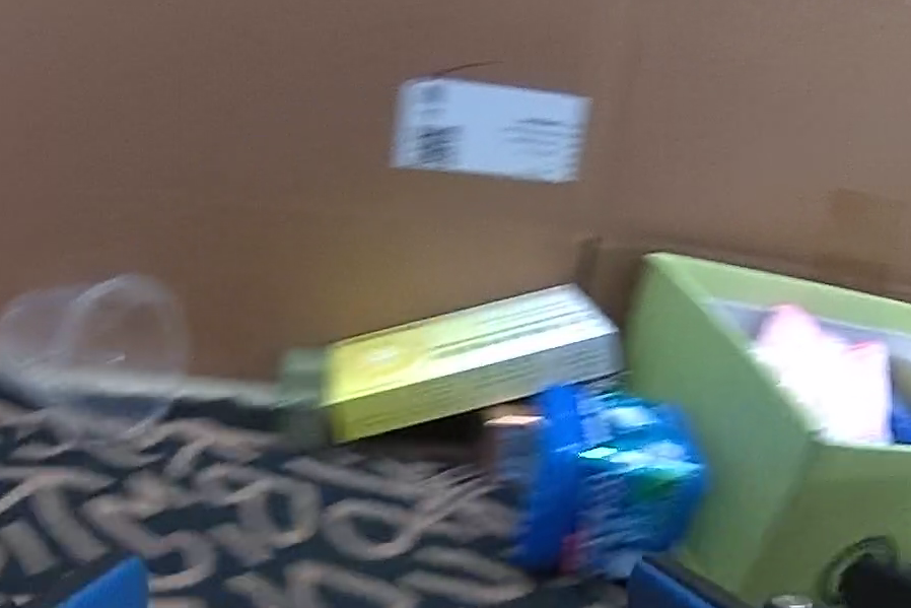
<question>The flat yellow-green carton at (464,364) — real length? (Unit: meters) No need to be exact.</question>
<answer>roughly 0.13 m</answer>
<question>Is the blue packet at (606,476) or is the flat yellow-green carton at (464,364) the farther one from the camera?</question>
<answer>the flat yellow-green carton</answer>
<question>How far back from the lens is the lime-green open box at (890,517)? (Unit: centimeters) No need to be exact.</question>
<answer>roughly 22 cm</answer>
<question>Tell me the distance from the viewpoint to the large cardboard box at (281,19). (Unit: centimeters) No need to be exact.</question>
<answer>roughly 29 cm</answer>
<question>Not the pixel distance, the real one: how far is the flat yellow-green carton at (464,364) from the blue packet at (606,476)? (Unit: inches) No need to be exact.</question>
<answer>roughly 3 in</answer>
